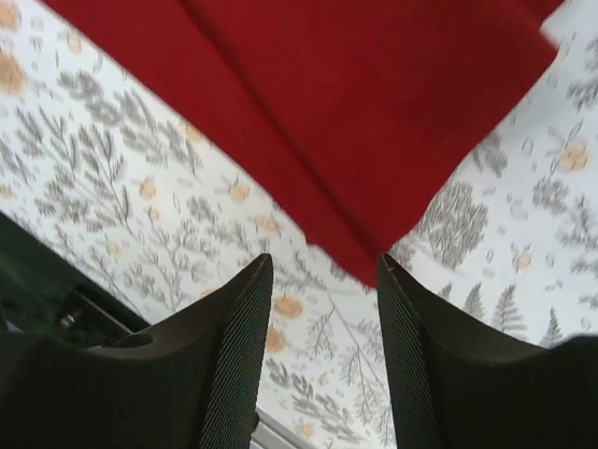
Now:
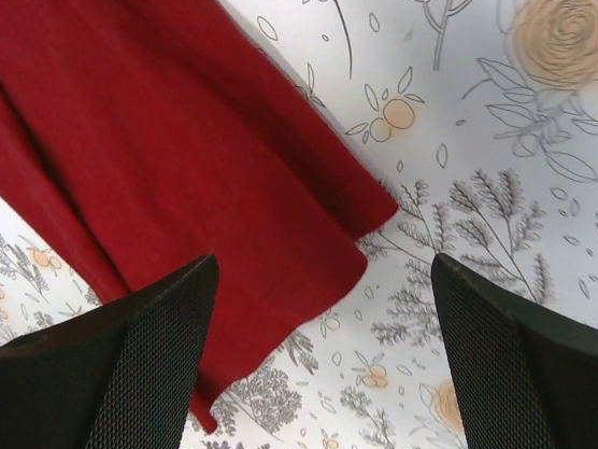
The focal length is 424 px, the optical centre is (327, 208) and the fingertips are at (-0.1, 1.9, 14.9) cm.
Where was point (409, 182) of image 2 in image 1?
out of view
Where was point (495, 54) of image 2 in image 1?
out of view
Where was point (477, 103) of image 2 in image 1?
out of view
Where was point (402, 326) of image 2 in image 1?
out of view
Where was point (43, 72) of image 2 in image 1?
out of view
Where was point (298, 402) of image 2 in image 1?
[484, 218]
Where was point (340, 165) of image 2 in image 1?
out of view
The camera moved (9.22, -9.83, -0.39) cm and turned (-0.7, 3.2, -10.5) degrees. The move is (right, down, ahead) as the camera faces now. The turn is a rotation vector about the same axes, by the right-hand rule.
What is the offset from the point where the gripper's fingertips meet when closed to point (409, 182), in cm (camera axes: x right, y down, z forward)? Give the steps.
Same point in image 1: out of view, so can't triangulate
Estimated depth ≈ 17.8 cm
Right of the camera = (x − centre x) × depth / focal length = (409 − 327) × 17.8 / 424 = 3.4 cm
Down from the camera = (y − centre y) × depth / focal length = (182 − 208) × 17.8 / 424 = -1.1 cm
Offset = (right, down, depth) − fingertips = (3.4, -1.1, 17.8) − (-0.1, 1.9, 14.9) = (3.5, -3.0, 2.9) cm
Would the fingertips close on that exact spot? no
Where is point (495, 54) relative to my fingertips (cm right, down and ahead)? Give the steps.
Same point in image 1: out of view, so can't triangulate
Estimated depth ≈ 15.1 cm
Right of the camera = (x − centre x) × depth / focal length = (495 − 327) × 15.1 / 424 = 6.0 cm
Down from the camera = (y − centre y) × depth / focal length = (54 − 208) × 15.1 / 424 = -5.5 cm
Offset = (right, down, depth) − fingertips = (6.0, -5.5, 15.1) − (-0.1, 1.9, 14.9) = (6.1, -7.4, 0.2) cm
Would the fingertips close on that exact spot? no
